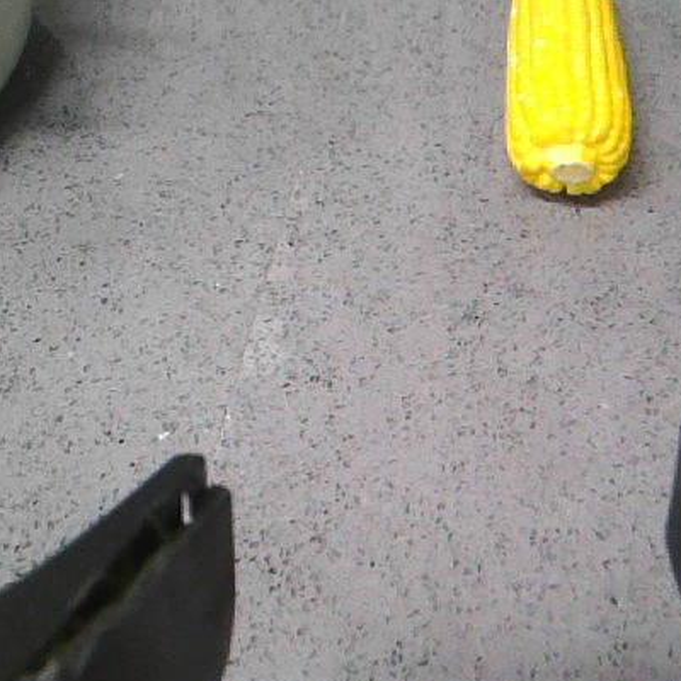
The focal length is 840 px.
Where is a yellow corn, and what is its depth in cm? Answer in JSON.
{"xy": [567, 94], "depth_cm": 33.8}
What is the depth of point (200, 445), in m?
0.298
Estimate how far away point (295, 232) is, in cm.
35.6
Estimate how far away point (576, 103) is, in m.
0.335
